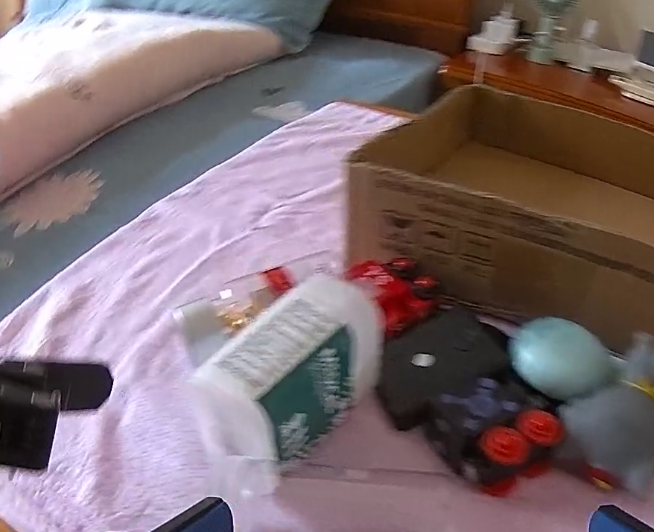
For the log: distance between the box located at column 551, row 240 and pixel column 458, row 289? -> 69 mm
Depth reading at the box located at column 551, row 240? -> 278 mm
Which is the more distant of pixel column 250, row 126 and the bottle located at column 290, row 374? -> pixel column 250, row 126
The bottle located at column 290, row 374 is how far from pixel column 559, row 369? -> 132 mm
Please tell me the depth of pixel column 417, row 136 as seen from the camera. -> 407 mm
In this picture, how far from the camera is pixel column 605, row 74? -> 1089 mm
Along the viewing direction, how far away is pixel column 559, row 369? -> 247 mm
